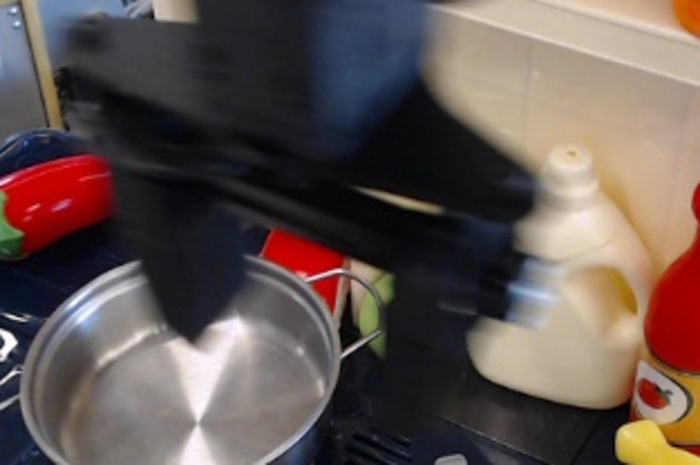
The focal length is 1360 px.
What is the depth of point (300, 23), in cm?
22.5
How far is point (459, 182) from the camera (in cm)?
24.3
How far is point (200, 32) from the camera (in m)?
0.237
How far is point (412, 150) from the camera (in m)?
0.248
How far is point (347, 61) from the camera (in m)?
0.238
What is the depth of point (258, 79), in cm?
23.8
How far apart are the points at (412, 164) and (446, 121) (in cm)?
1.4
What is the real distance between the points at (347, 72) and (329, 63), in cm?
0.9
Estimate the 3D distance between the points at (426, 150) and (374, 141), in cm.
1.0
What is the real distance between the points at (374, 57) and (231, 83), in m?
0.027
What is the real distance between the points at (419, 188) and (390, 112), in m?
0.021
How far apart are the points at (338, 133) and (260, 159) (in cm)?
1.5
